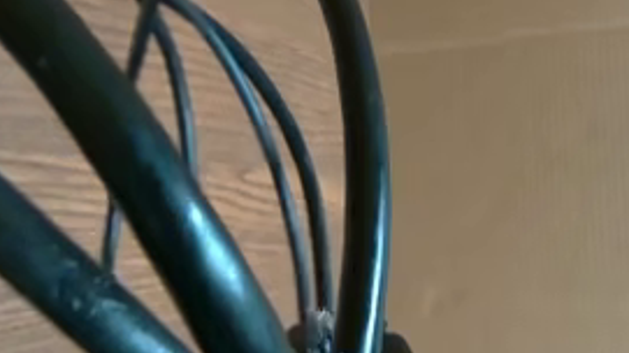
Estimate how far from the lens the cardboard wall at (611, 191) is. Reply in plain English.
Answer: The cardboard wall at (611, 191) appears at a camera distance of 28.4 inches.
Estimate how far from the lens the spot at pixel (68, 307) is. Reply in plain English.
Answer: The spot at pixel (68, 307) appears at a camera distance of 2.5 inches.
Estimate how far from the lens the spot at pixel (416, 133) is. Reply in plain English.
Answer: The spot at pixel (416, 133) appears at a camera distance of 32.4 inches.
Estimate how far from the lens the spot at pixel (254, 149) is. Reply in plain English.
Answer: The spot at pixel (254, 149) appears at a camera distance of 25.0 inches.
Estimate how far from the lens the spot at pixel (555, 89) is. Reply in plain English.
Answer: The spot at pixel (555, 89) appears at a camera distance of 29.4 inches.
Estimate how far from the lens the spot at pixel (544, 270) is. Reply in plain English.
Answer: The spot at pixel (544, 270) appears at a camera distance of 29.7 inches.
